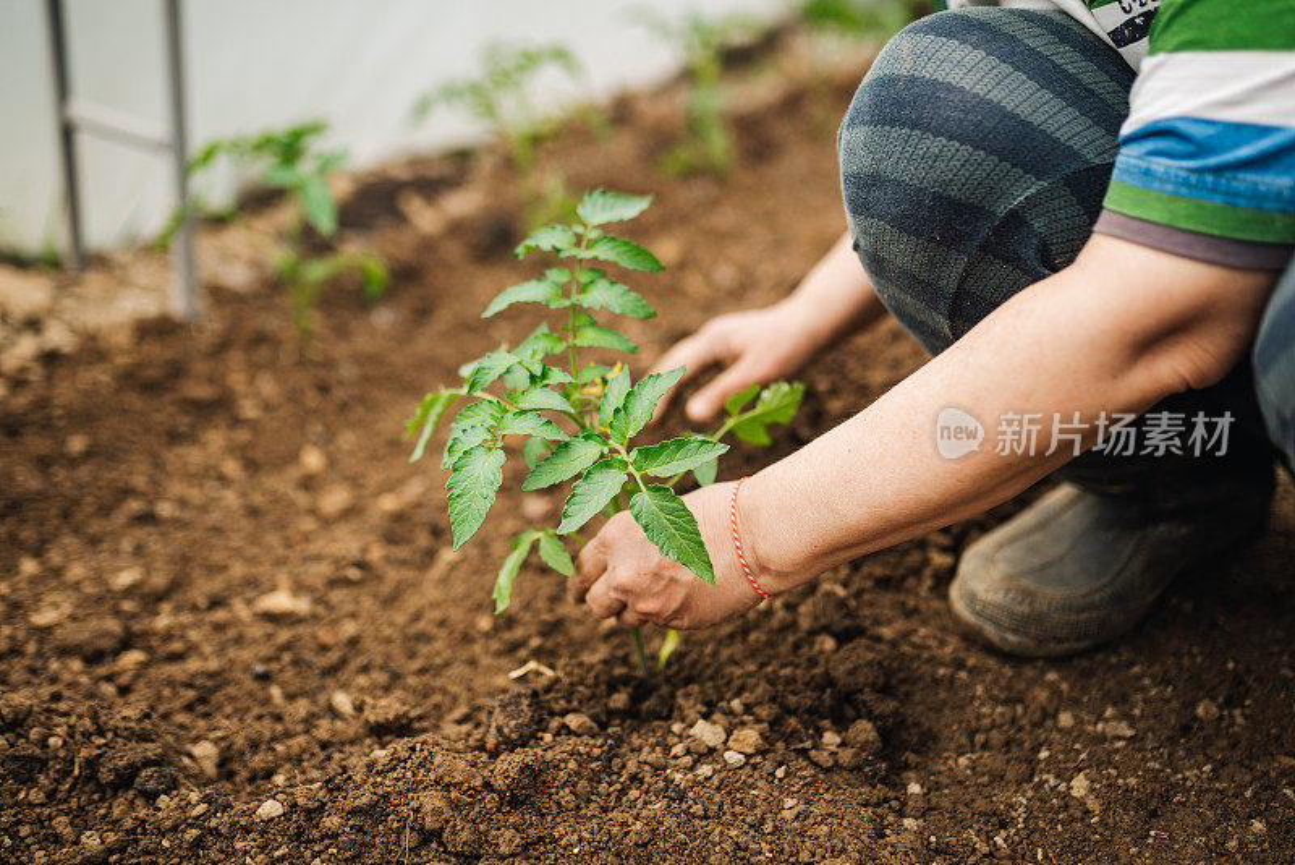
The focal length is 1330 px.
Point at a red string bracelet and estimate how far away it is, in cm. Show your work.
Pixel: (738, 540)
Edges: (734, 485), (761, 598)
Apparent size = sqrt((761 - 734)**2 + (598 - 485)**2) = 116 px
True size ~ 6.0 cm
Depth = focal length * true size / apparent size = 1330 * 6.0 / 116 = 68.8 cm
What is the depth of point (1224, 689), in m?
0.81
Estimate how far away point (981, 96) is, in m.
0.70
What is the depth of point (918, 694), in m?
0.82
